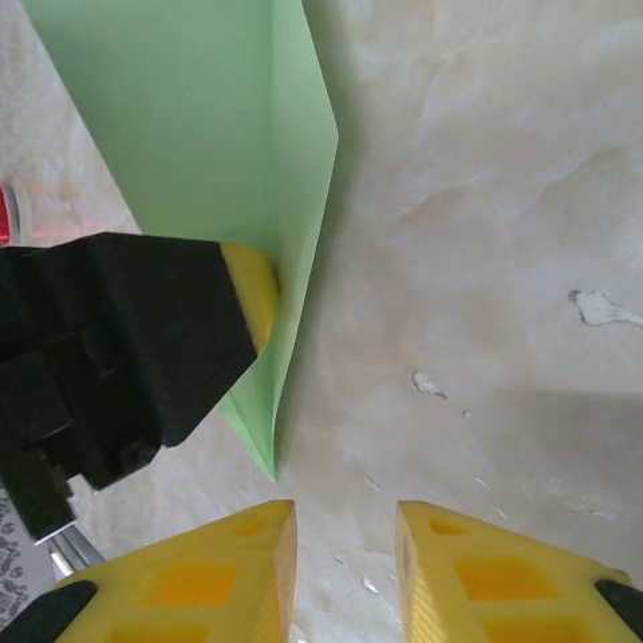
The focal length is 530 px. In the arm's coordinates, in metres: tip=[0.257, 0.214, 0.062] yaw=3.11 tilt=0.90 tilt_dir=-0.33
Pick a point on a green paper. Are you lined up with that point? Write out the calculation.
Green paper: at (198, 94)
Spot straight below the gripper: (513, 443)
Error right in the image ≈ -0.116 m
Error up in the image ≈ 0.094 m
Image right, in the arm's axes = (cos(yaw), sin(yaw)) = (cos(3.11), sin(3.11)) = (-1.000, 0.032)
Image up, in the arm's axes = (-sin(yaw), cos(yaw)) = (-0.032, -1.000)
Move = error right × image right + error up × image up = -0.116 × (-1.000, 0.032) + 0.094 × (-0.032, -1.000) = (0.113, -0.098) m
Goal = tip + move = (0.257, 0.214) + (0.113, -0.098) = (0.370, 0.116) m
Distance to move = √(0.113² + (-0.098)²) = 0.150 m
Lined up (within 0.02 m)? 0.150 ≥ 0.02, so no
